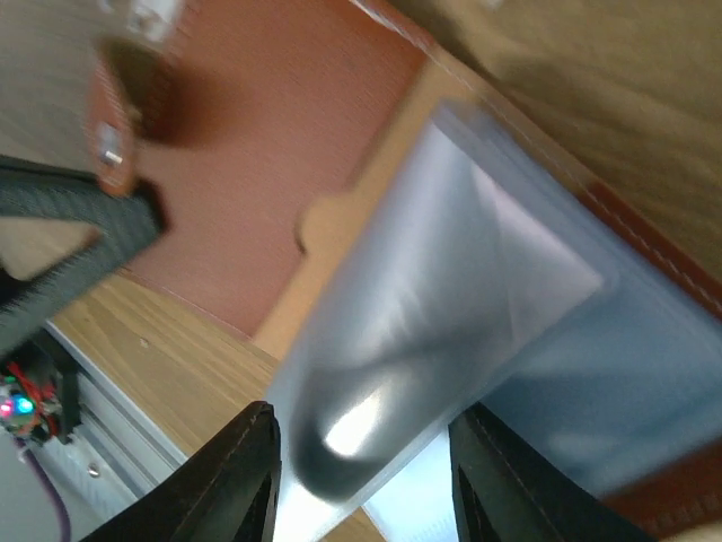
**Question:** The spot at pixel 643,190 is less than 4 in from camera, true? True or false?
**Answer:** true

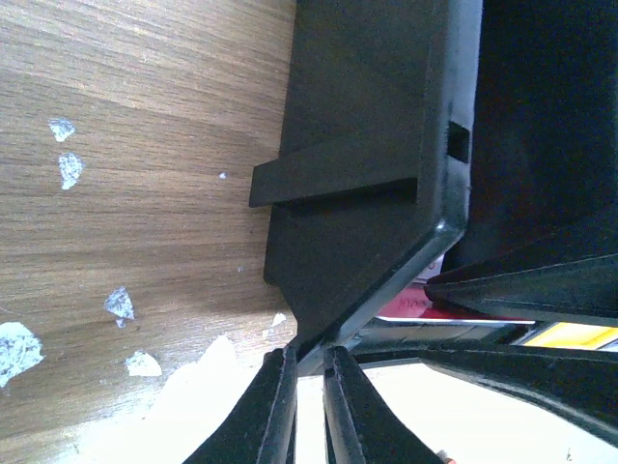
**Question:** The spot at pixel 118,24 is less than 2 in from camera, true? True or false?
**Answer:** false

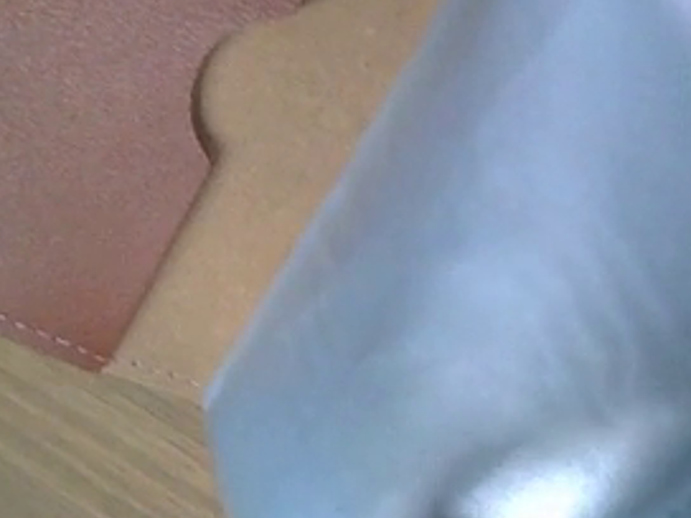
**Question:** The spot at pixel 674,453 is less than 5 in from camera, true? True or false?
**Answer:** true

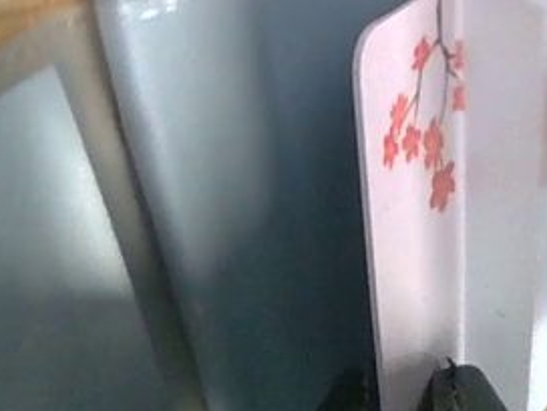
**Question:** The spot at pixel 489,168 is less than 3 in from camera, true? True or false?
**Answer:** false

